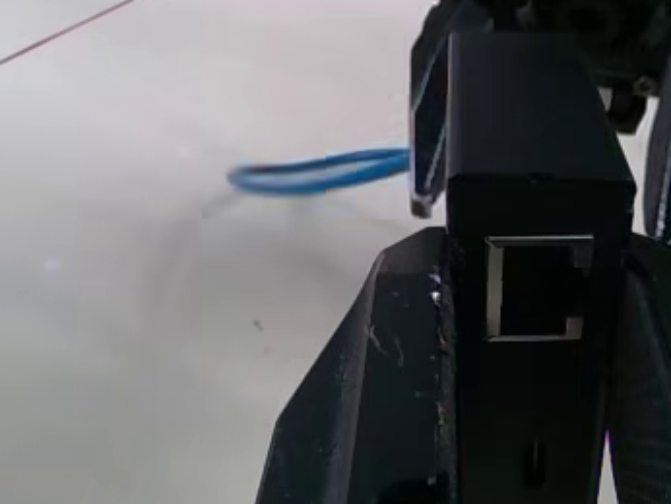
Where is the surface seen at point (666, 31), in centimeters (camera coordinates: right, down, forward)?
(7.1, -4.8, 15.5)

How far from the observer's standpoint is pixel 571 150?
82mm

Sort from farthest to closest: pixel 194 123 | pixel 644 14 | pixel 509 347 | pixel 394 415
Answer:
pixel 194 123 > pixel 644 14 > pixel 509 347 > pixel 394 415

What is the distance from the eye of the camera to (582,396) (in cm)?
8.8

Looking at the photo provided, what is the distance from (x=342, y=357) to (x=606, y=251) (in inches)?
1.21

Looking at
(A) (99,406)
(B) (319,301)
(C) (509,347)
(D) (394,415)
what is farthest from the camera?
(B) (319,301)

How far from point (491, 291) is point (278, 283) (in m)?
0.225

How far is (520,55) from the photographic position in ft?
0.345

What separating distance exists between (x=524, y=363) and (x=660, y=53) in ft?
0.336

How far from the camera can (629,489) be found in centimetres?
7.7

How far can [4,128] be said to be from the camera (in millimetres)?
327

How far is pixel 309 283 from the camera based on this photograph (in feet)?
1.014

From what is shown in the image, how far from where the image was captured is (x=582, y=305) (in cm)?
8.3

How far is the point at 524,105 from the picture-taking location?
9.1 cm

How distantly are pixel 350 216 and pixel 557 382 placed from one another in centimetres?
25.9

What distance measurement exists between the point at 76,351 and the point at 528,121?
0.207m

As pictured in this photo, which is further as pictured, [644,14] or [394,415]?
[644,14]

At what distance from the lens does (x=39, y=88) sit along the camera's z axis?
0.352 meters

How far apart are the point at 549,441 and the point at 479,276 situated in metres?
0.024

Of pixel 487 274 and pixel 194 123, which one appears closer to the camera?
pixel 487 274

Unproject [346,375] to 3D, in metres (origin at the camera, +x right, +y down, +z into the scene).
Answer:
(0.001, 0.011, 0.071)

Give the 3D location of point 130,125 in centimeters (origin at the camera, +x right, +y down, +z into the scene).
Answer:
(-8.9, -5.7, 35.2)

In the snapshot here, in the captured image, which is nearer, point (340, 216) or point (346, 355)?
point (346, 355)
